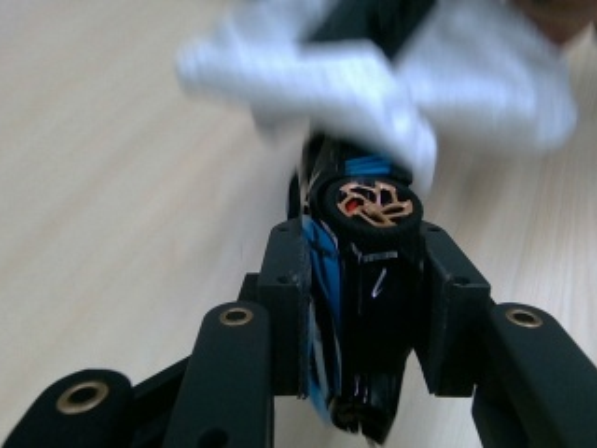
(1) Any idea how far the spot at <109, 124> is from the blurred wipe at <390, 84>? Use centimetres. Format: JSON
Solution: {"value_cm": 21.8}
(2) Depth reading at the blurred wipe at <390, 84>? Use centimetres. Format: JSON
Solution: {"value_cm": 10.4}
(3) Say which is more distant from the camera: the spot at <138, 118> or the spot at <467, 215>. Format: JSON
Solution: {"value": "spot at <138, 118>"}
